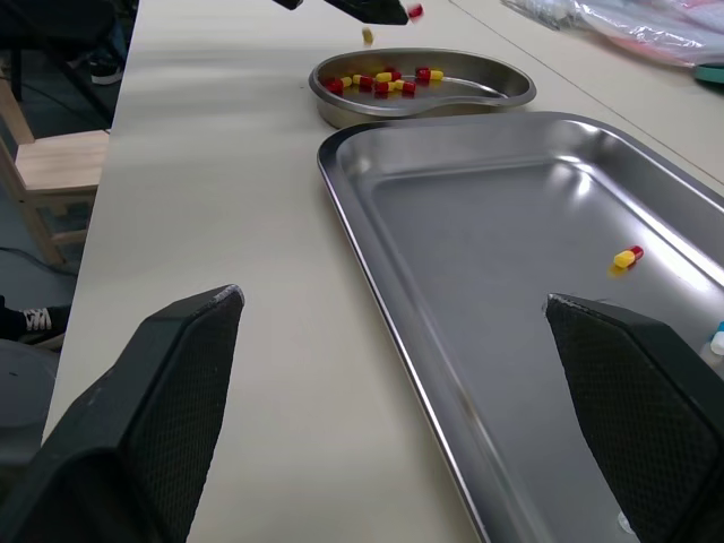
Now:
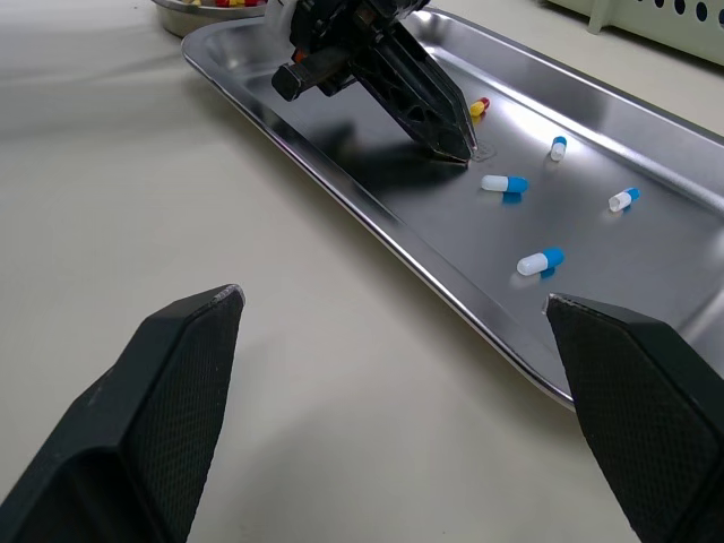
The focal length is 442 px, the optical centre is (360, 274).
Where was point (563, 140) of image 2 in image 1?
out of view
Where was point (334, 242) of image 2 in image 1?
[396, 425]
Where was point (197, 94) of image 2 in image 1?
[320, 197]
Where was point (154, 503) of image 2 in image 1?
on the gripper
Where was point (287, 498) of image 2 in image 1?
out of view
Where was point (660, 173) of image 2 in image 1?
out of view
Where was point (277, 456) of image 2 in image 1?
out of view
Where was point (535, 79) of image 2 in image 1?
[715, 232]
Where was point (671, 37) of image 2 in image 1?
out of view
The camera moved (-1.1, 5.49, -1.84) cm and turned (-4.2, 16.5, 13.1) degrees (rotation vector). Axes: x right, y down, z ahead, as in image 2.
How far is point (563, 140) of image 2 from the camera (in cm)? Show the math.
Match in image 1: out of view, so can't triangulate
Estimated depth ≈ 25.0 cm
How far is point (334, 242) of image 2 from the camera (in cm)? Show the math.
Match in image 1: (396, 425)
Lens distortion: small
With the camera's turn undone = (396, 425) rotated by (4.2, -16.5, -13.1) degrees = (299, 393)
Shift in y = 393 − 242 = 151 px
Pixels from centre = 393 − 274 = 119 px
Depth = (focal length × move down − pixels from centre × move ahead) / shift = (442 × 5.49 − 119 × (-1.84)) / 151 = (2426.58 − (-218.96)) / 151 = 2645.54 / 151 = 17.5 cm
